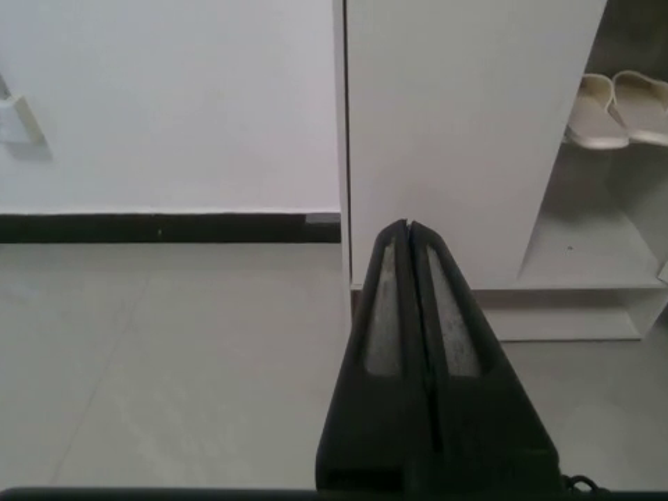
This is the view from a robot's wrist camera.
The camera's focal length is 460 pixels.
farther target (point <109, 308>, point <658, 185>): point <109, 308>
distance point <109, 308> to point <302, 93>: 59.2 cm
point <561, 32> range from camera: 49.0 cm
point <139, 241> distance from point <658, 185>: 109.5 cm
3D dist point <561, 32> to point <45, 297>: 106.8 cm
